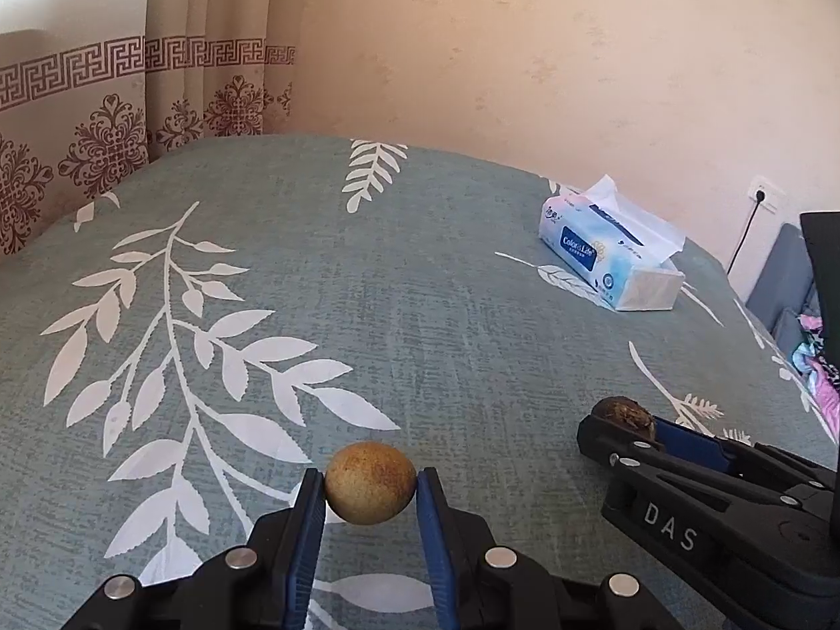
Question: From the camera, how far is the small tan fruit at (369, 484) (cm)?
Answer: Somewhere near 11.3 cm.

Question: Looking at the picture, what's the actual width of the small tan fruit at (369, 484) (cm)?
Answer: I'd estimate 2.7 cm.

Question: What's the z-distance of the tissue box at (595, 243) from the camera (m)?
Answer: I'd say 0.289 m.

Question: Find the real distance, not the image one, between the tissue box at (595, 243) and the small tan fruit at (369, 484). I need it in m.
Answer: Roughly 0.291 m.

